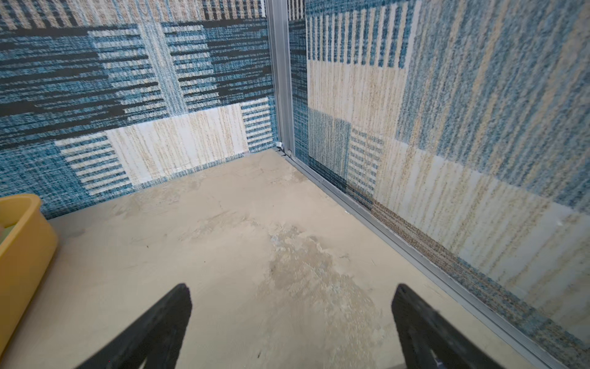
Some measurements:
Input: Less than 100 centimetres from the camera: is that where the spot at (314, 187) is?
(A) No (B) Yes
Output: B
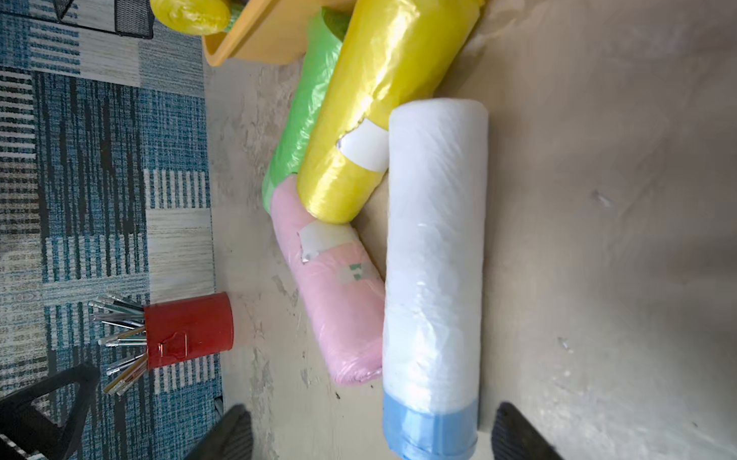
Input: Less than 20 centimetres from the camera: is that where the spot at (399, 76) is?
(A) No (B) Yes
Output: B
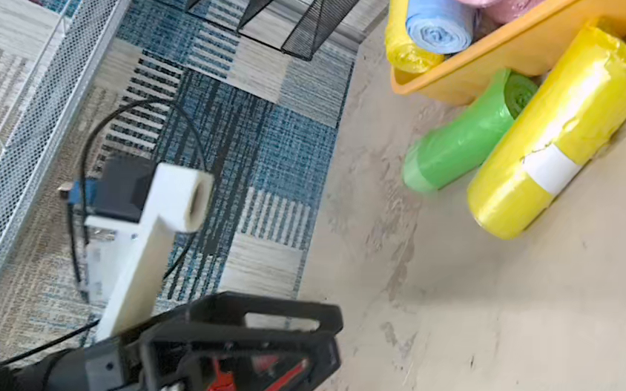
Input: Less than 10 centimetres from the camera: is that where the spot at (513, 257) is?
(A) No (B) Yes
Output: A
